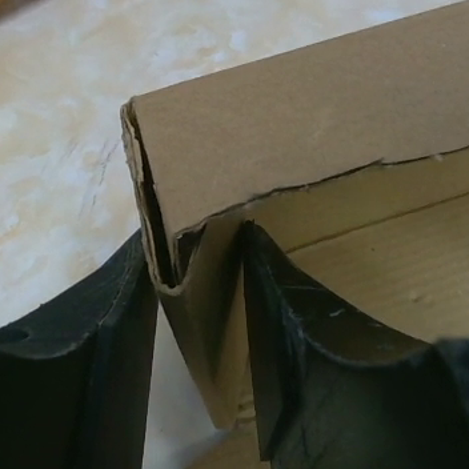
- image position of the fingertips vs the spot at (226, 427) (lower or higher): higher
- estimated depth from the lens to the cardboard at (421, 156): 9.7 cm
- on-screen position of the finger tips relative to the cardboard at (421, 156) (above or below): below
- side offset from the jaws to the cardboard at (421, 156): 4.1 cm right
